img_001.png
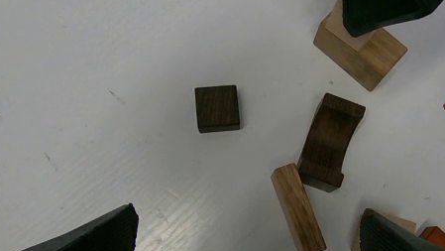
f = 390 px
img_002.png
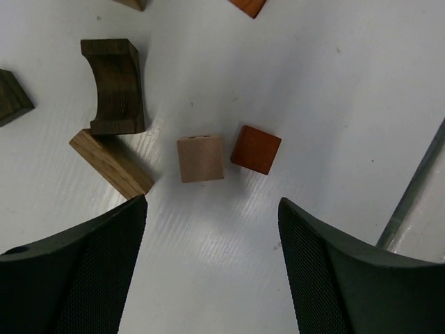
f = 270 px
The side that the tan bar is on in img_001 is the right.
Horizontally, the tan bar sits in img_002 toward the left.
